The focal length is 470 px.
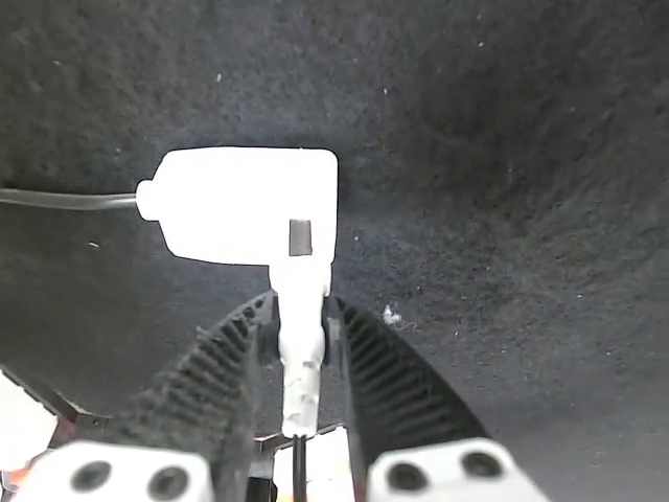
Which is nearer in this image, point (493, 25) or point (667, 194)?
point (493, 25)

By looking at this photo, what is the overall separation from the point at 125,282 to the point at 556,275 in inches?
6.07

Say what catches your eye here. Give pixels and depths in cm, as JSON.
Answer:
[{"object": "blocky white outlet socket", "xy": [246, 203], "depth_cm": 12.7}, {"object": "slim white plug", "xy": [300, 361], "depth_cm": 12.3}]

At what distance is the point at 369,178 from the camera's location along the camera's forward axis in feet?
0.457

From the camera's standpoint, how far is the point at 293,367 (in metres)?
0.123

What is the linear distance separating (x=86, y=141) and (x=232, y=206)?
0.045 m

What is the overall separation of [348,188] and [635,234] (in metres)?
0.094

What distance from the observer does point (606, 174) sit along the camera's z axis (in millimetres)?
137

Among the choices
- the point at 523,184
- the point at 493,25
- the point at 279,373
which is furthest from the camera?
the point at 279,373

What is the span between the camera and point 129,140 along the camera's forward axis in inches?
5.21

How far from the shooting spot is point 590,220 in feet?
0.489

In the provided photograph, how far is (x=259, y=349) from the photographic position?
0.371 feet

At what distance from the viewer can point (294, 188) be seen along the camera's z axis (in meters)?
0.125

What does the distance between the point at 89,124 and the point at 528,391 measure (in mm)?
211

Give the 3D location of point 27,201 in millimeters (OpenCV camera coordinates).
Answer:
(-93, -13, 147)

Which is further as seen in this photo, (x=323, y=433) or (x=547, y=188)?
(x=323, y=433)

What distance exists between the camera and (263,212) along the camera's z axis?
12.8 cm

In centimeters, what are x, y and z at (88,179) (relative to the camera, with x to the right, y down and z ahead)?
(-7.1, -1.9, 14.2)
